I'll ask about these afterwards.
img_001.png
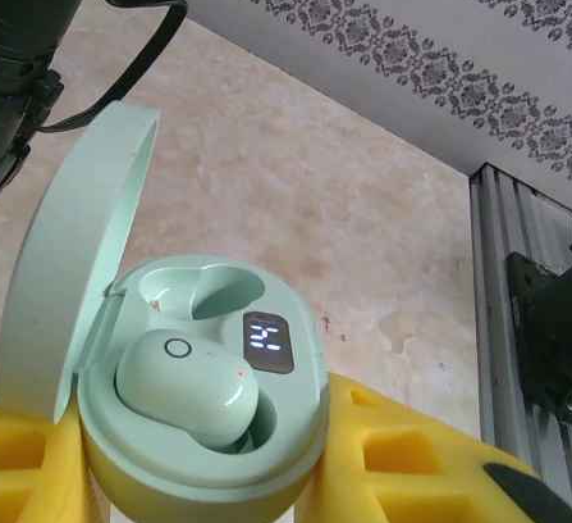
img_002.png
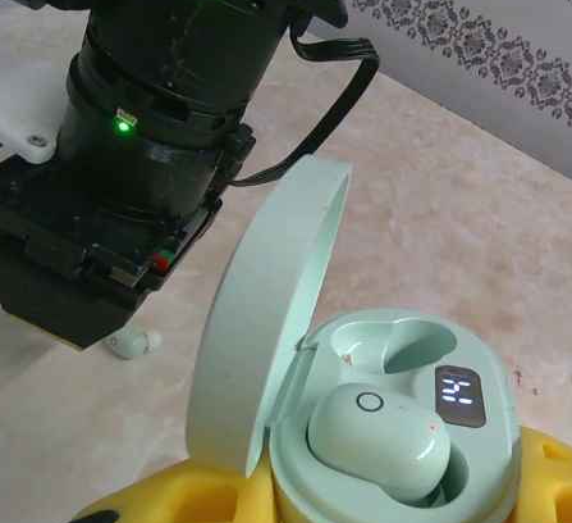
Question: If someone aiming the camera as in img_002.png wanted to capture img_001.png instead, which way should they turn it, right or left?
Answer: right

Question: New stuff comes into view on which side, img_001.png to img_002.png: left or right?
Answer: left

